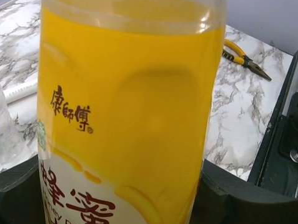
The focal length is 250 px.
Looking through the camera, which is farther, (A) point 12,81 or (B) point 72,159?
(A) point 12,81

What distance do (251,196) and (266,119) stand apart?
1.775 ft

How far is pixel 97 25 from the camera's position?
0.188 ft

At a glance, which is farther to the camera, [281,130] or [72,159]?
[281,130]

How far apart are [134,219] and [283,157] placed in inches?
20.21

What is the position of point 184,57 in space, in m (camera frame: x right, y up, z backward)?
(0.009, 0.014, -0.062)

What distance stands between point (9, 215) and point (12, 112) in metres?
0.430

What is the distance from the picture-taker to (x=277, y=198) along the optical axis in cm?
6.8

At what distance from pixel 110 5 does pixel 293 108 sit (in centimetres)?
62.0

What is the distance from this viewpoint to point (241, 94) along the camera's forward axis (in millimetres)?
589

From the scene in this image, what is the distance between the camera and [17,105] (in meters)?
0.455

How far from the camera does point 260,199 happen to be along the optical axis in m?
0.064

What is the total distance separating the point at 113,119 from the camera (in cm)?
6.1

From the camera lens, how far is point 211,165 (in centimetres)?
10.3

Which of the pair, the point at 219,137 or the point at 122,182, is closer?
the point at 122,182

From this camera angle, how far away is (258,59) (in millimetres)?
679

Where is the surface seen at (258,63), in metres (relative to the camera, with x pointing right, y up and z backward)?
(0.288, 0.130, -0.669)
